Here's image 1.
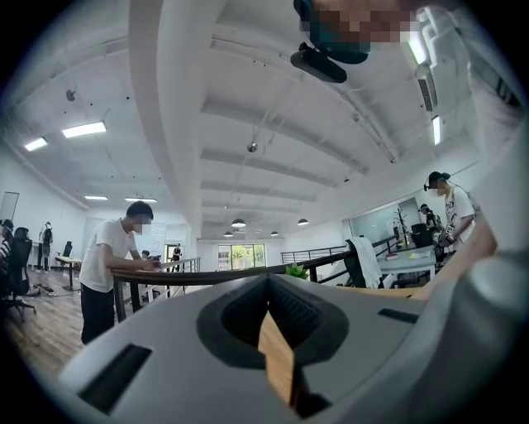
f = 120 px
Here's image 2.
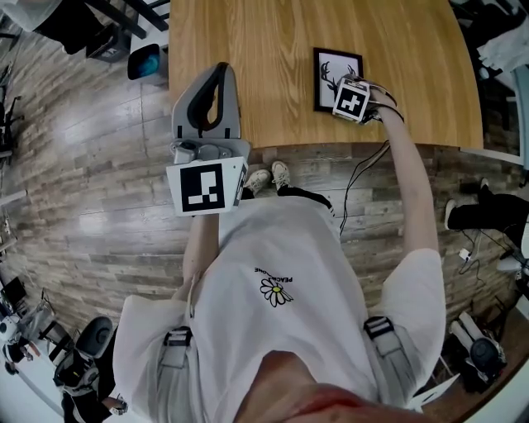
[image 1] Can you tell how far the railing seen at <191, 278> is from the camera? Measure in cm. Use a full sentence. The railing seen at <191, 278> lies at roughly 71 centimeters from the camera.
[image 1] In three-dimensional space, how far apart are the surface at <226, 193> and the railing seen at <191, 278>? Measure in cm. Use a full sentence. distance from the surface at <226, 193> to the railing seen at <191, 278> is roughly 468 centimeters
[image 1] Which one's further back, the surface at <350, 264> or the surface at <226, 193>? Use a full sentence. Between the surface at <350, 264> and the surface at <226, 193>, the object deeper in the scene is the surface at <226, 193>.
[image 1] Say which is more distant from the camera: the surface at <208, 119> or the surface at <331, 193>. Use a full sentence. Measured from the camera, the farther of the surface at <208, 119> and the surface at <331, 193> is the surface at <331, 193>.
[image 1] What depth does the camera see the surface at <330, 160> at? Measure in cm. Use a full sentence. The distance between the lens and the surface at <330, 160> is 365 centimeters.
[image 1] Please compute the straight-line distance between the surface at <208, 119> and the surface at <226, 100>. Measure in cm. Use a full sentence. From the surface at <208, 119> to the surface at <226, 100> it is 60 centimeters.
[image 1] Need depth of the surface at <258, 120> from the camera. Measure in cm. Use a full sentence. The camera is separated from the surface at <258, 120> by 217 centimeters.
